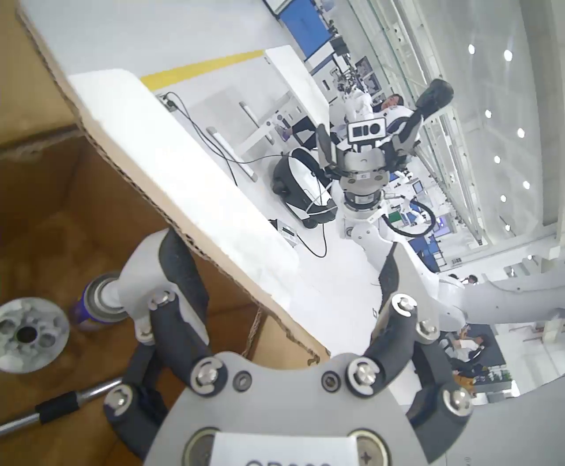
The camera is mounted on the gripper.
What's the z-distance of the spot at pixel column 270, row 26 from the camera?
a) 12.7 m
b) 4.3 m
c) 7.4 m
d) 2.5 m
Answer: b
how far away is the spot at pixel column 270, row 73 from the camera in this shot
a) 4.8 m
b) 7.6 m
c) 3.1 m
d) 12.0 m
Answer: c
How far off is the spot at pixel column 270, row 355 from whoever took this picture?
a) 0.4 m
b) 0.2 m
Answer: b
The spot at pixel column 270, row 73 to the spot at pixel column 349, row 29, how far?
a) 3.9 m
b) 5.7 m
c) 2.6 m
d) 8.4 m
Answer: b
How much extra distance from the camera does the spot at pixel column 349, row 29 have compared with the spot at pixel column 110, row 211?
a) 9.4 m
b) 6.1 m
Answer: b
From this vantage point, how far off is the spot at pixel column 80, row 93?
a) 0.1 m
b) 0.3 m
Answer: b
